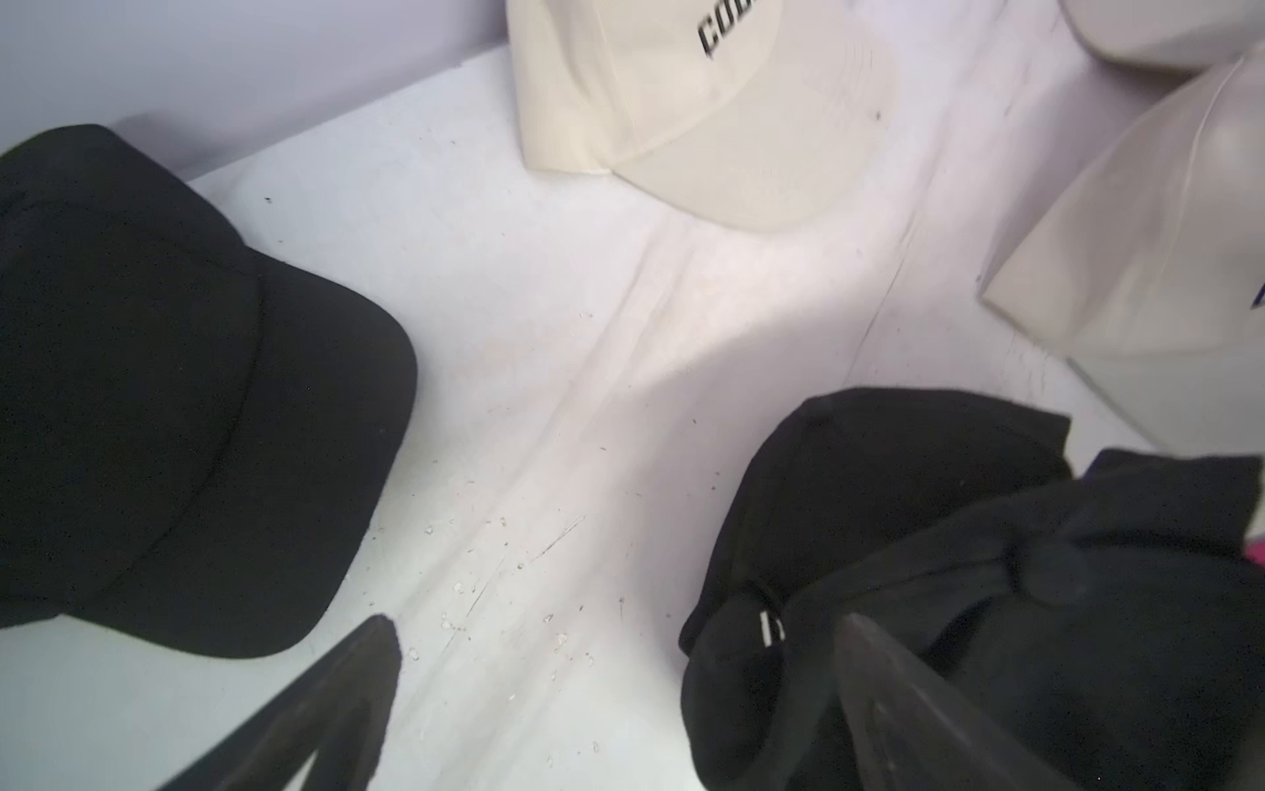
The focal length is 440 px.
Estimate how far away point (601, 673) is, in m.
0.210
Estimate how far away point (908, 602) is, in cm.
12.5
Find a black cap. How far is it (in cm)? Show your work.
Pixel: (208, 385)
Opposite edges: (208, 204), (208, 654)
Size in pixels = 654 - 204 = 450 px
True size ~ 20.7 cm
Distance = focal length * true size / size in pixels = 440 * 20.7 / 450 = 20.2 cm
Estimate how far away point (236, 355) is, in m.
0.209
